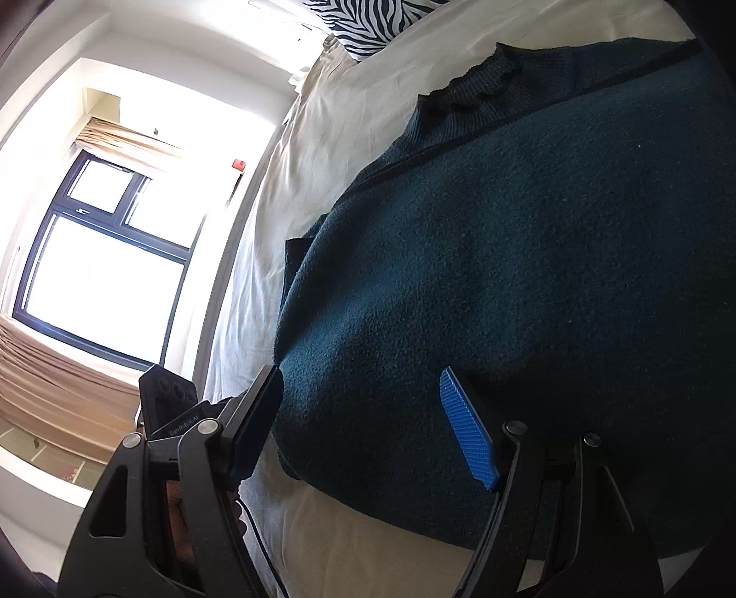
In this image, which is closer: the point at column 422, row 353 or the point at column 164, row 173?
1. the point at column 164, row 173 2. the point at column 422, row 353
Answer:
2
Which of the point at column 415, row 276 and the point at column 506, row 480 is the camera farther from?
1. the point at column 415, row 276 2. the point at column 506, row 480
Answer:
1
Checking: how far is the point at column 372, row 459 from my camera right now?
1. 13.8 cm 2. 19.5 cm 3. 27.5 cm
Answer:
1
How far does the point at column 256, row 286 lie from the point of view of this shot?
1. 76.2 cm 2. 40.7 cm
Answer:
2
How far is it from the point at column 159, row 336 over to the point at column 164, row 173?
1. 150.8 cm 2. 533.1 cm 3. 283.5 cm
Answer:
1
Estimate the camera's range to the point at column 159, row 336.
1. 204.4 cm 2. 371.7 cm
Answer:
1
Compute the norm of the vector from the point at column 422, row 353 to the point at column 372, row 459.
1. 11.7 cm 2. 36.6 cm 3. 20.7 cm 4. 6.6 cm
Answer:
4
